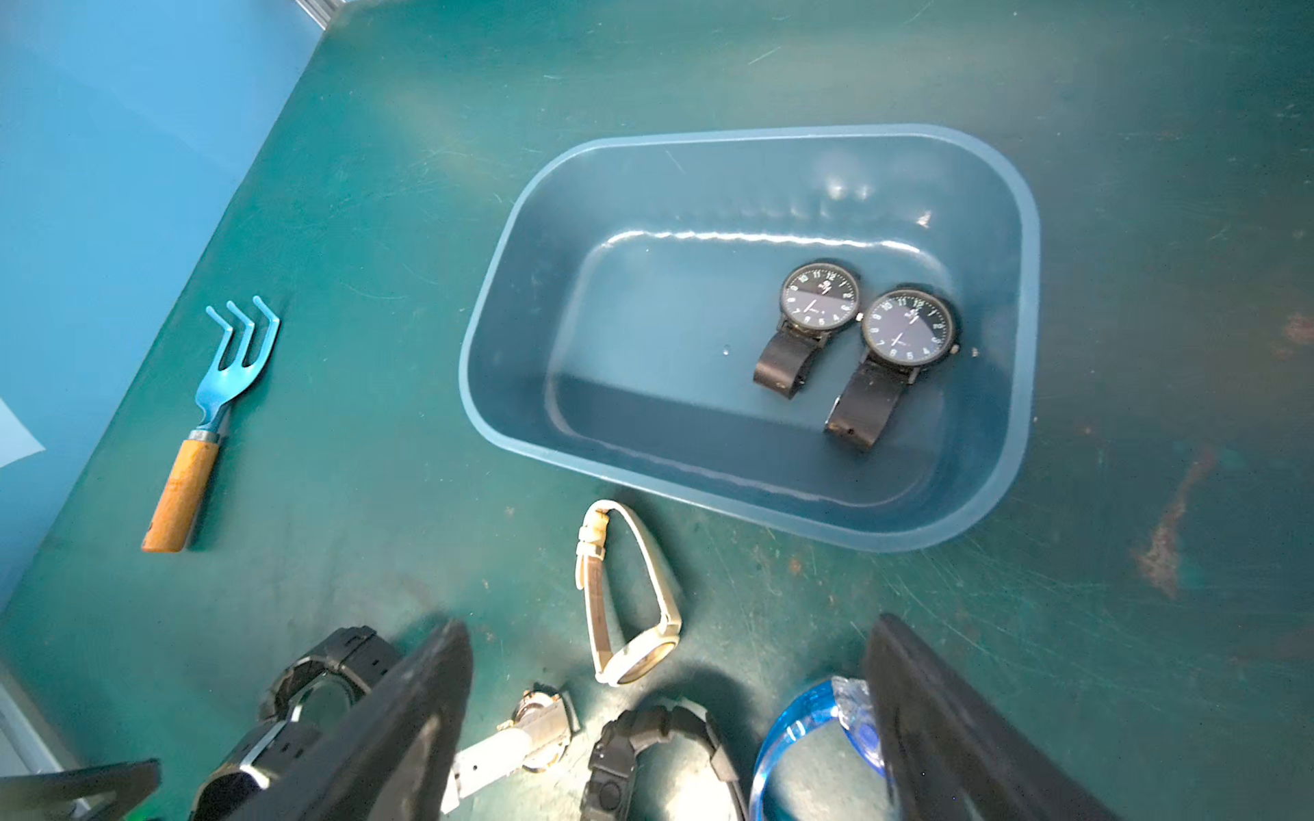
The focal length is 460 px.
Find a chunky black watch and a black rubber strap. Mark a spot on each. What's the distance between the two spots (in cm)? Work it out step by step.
Chunky black watch: at (818, 292), depth ~ 24.2 cm
Black rubber strap: at (864, 406), depth ~ 20.9 cm
Difference in the image plane ~ 5.6 cm
Depth difference = 24.2 - 20.9 = 3.3 cm
Total distance = sqrt(difference in the image plane**2 + depth difference**2) = sqrt(5.6**2 + 3.3**2) = 6.5 cm
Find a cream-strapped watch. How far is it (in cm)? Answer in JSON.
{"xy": [618, 668], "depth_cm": 20.2}
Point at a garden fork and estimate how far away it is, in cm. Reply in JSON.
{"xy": [230, 380], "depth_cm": 40.1}
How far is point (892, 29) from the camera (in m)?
0.296
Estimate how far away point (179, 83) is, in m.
0.476
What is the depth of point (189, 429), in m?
0.410
